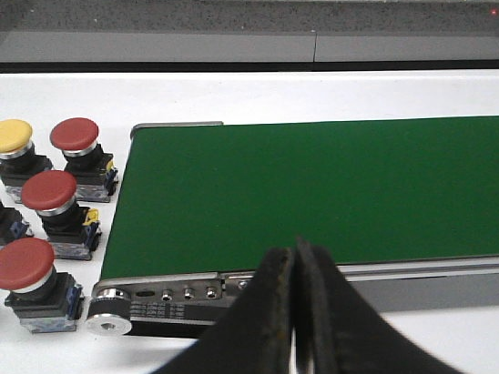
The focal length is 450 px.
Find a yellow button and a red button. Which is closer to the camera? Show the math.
Yellow button: at (15, 130), depth ≈ 37.2 cm
Red button: at (27, 257), depth ≈ 29.1 cm
Depths: 29.1 < 37.2
Answer: red button
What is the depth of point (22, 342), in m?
0.33
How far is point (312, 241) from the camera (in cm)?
31.4
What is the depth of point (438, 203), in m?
0.34
